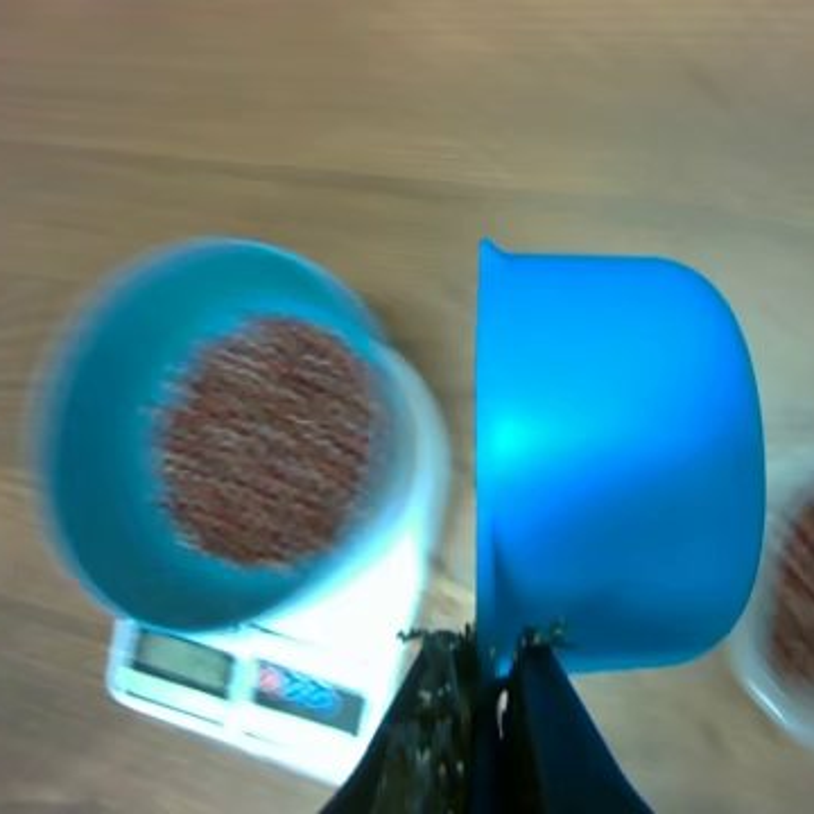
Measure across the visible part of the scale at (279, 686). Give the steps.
Real size ≈ 18.3 cm
Opposite edges: (199, 731), (449, 482)
Size in the image = sqrt((449 - 199)^2 + (731 - 482)^2) = 353 px
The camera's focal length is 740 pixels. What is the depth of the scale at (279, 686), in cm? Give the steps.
Distance from the camera = focal length * real size / size in the image = 740 * 18.3 / 353 = 38.4 cm
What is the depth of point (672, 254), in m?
0.386
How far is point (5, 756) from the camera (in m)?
0.412
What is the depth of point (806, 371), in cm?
36.3
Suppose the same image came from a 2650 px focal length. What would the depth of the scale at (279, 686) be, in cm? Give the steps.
Distance from the camera = focal length * real size / size in the image = 2650 * 18.3 / 353 = 137.4 cm
